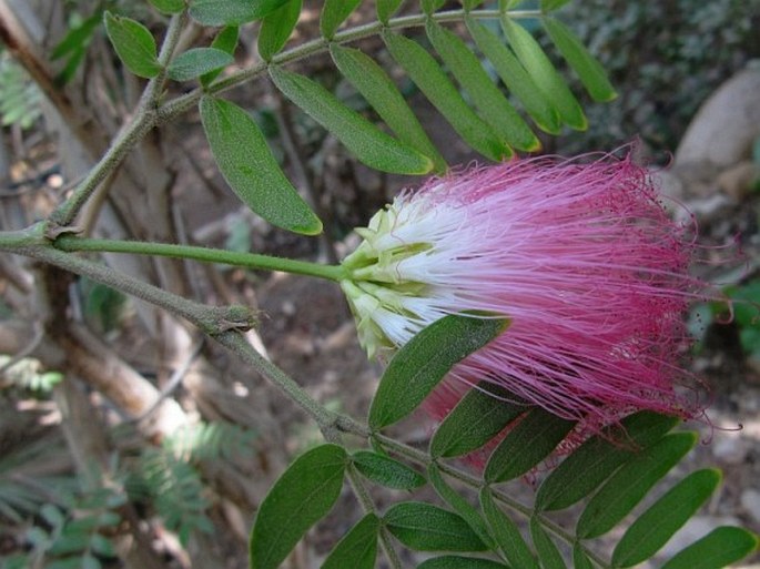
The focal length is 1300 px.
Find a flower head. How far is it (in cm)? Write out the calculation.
Pixel: (538, 280)
Edge pixels: (362, 236), (681, 316)
Apparent size = sqrt((681 - 362)**2 + (316 - 236)**2) = 329 px
Actual size ~ 4.1 cm
Distance from the camera = focal length * actual size / apparent size = 1300 * 4.1 / 329 = 16.2 cm
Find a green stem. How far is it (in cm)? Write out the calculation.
Pixel: (203, 255)
Edge pixels: (57, 240), (345, 271)
Apparent size = sqrt((345 - 57)**2 + (271 - 240)**2) = 290 px
Actual size ~ 3.2 cm
Distance from the camera = focal length * actual size / apparent size = 1300 * 3.2 / 290 = 14.3 cm
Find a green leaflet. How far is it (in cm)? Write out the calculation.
Pixel: (350, 126)
Edge pixels: (270, 70), (423, 173)
Apparent size = sqrt((423 - 270)**2 + (173 - 70)**2) = 184 px
Actual size ~ 2.3 cm
Distance from the camera = focal length * actual size / apparent size = 1300 * 2.3 / 184 = 16.2 cm
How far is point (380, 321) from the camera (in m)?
0.157
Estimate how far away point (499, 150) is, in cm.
17.4
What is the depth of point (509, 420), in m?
0.155
